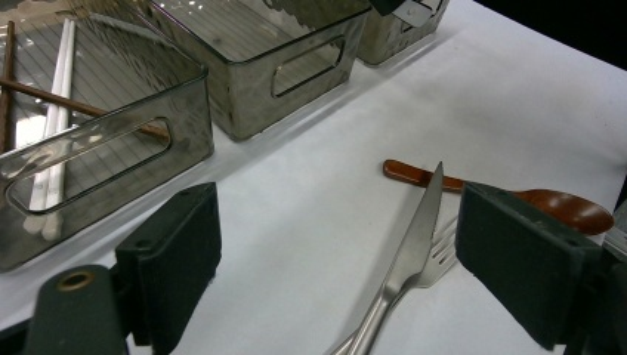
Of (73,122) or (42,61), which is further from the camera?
(42,61)

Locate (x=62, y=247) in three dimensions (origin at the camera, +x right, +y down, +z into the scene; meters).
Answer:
(-0.154, 0.043, 0.196)

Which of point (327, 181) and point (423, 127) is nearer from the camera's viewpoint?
point (327, 181)

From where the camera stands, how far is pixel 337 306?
0.20m

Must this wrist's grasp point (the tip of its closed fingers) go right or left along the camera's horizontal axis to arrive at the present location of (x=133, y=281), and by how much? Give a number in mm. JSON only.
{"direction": "left", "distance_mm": 45}

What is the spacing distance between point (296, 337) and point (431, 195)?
0.14 m

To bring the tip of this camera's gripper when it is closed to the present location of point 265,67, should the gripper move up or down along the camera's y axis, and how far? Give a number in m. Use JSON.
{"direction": "up", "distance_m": 0.085}

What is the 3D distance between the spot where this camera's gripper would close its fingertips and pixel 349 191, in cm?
14.2

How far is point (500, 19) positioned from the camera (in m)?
0.48

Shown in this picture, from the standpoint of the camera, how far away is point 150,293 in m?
0.06

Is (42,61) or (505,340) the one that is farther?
(42,61)

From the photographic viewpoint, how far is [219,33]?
35.0cm

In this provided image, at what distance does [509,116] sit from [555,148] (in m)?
0.05

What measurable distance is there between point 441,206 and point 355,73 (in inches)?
6.78

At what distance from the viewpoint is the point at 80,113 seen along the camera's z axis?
251mm

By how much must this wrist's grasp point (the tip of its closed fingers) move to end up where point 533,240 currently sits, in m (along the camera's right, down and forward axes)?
(0.038, 0.006, -0.045)

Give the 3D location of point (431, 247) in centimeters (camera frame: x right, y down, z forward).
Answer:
(8.2, 4.9, 22.3)

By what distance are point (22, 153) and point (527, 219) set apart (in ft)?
0.64

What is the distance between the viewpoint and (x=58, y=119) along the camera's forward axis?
0.24m

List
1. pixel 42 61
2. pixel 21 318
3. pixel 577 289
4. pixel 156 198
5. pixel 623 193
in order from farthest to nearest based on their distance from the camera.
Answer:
pixel 623 193
pixel 42 61
pixel 156 198
pixel 21 318
pixel 577 289

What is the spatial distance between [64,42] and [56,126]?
0.372ft

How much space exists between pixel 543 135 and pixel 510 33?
0.703ft

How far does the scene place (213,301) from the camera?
0.628 feet

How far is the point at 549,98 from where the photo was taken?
37.7 centimetres

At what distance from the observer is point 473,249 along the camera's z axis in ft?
0.28

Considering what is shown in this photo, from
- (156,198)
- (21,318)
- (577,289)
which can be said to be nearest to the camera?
(577,289)

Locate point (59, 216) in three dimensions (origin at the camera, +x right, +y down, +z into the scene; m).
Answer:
(-0.144, 0.022, 0.181)
